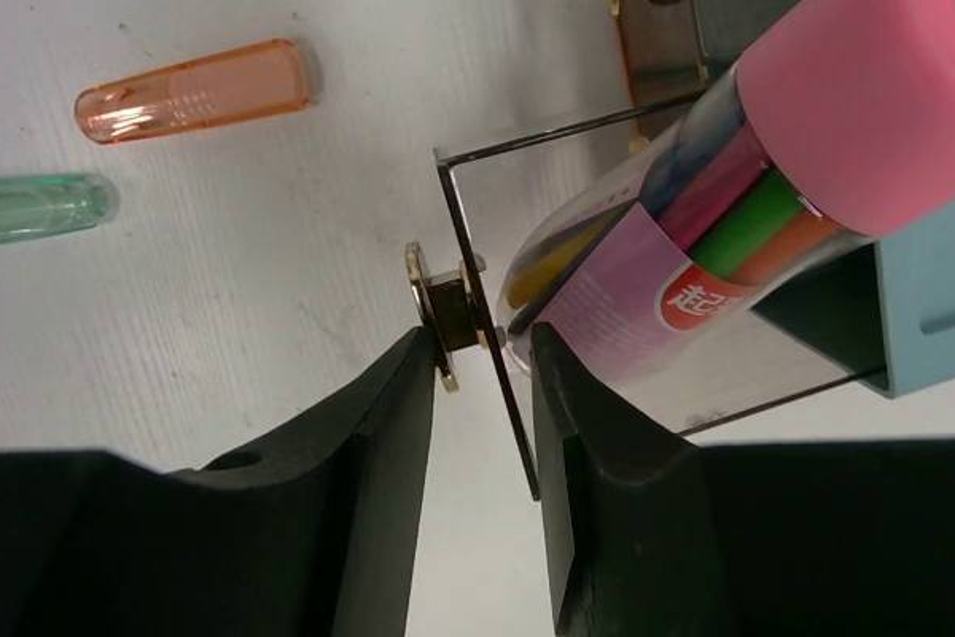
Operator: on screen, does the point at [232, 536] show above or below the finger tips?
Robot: below
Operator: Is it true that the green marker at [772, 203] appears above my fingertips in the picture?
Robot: yes
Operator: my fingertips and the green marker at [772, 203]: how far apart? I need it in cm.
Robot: 7.1
